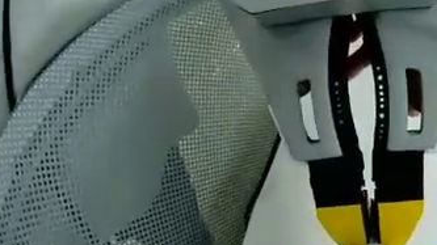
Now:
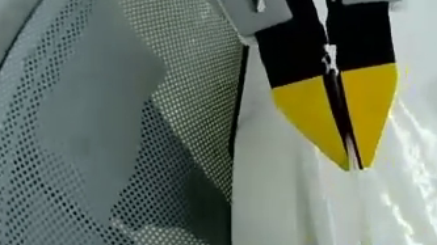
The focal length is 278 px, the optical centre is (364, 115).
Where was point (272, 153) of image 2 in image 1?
[285, 231]
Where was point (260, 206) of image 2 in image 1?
out of view
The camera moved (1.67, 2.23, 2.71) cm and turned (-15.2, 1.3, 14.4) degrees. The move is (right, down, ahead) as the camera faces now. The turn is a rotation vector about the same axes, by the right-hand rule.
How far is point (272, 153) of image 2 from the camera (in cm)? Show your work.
Same point in image 1: (285, 231)
Lens distortion: too large to triangulate
Estimated depth ≈ 19.0 cm
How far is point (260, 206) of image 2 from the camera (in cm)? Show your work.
Same point in image 1: out of view, so can't triangulate
Estimated depth ≈ 17.2 cm
